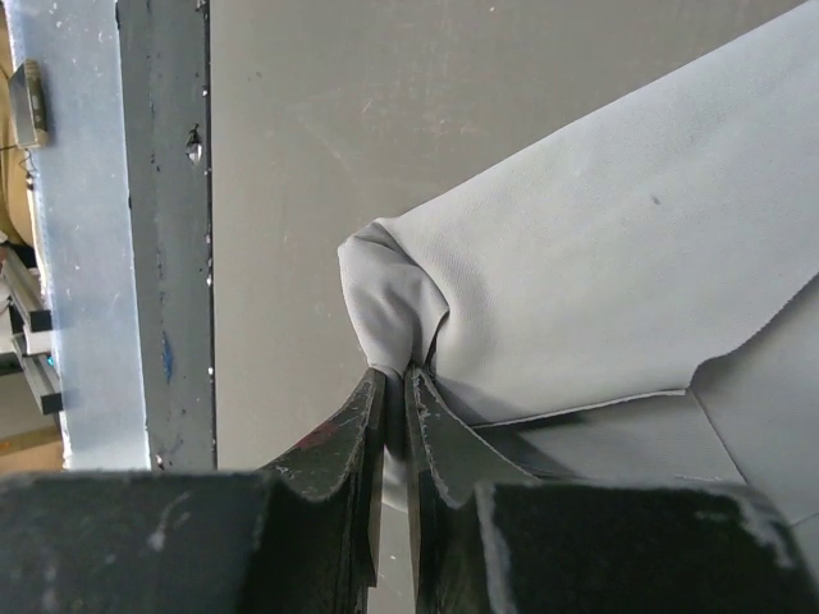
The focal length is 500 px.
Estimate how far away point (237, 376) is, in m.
0.261
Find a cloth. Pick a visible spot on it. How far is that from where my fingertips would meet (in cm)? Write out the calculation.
Where the fingertips would meet: at (396, 379), depth ≈ 14.9 cm
Cloth: at (612, 259), depth ≈ 10.2 cm
Forward = object depth − fingertip depth = 10.2 − 14.9 = -4.7 cm
Right of the fingertips ≈ 4.5 cm
Down from the fingertips ≈ -3.1 cm
Total distance = √(forward² + right² + down²) = √((-4.7)² + 4.5² + (-3.1)²) = 7.2 cm
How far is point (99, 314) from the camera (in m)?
0.450
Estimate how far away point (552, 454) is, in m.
0.120
